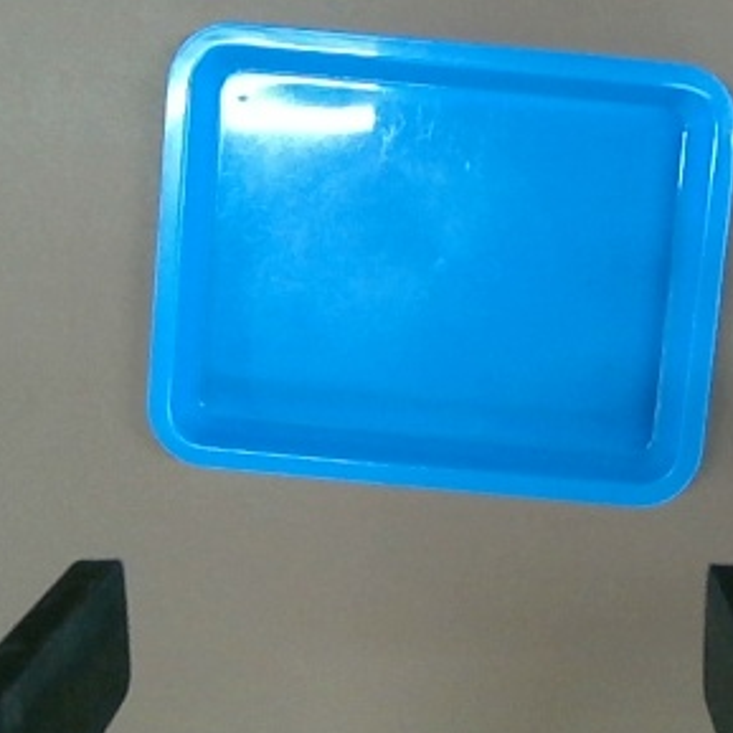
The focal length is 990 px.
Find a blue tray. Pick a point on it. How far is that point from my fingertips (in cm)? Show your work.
Where the fingertips would meet: at (415, 618), depth ~ 16.4 cm
Blue tray: at (437, 267), depth ~ 60.9 cm
Ahead = object depth - fingertip depth = 60.9 - 16.4 = 44.5 cm
Right of the fingertips ~ -1.4 cm
Down from the fingertips ~ -4.9 cm
Straight-line distance = sqrt(ahead**2 + right**2 + down**2) = sqrt(44.5**2 + (-1.4)**2 + (-4.9)**2) = 44.8 cm
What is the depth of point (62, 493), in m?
0.620
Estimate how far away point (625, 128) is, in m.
0.603
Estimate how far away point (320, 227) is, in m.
0.607
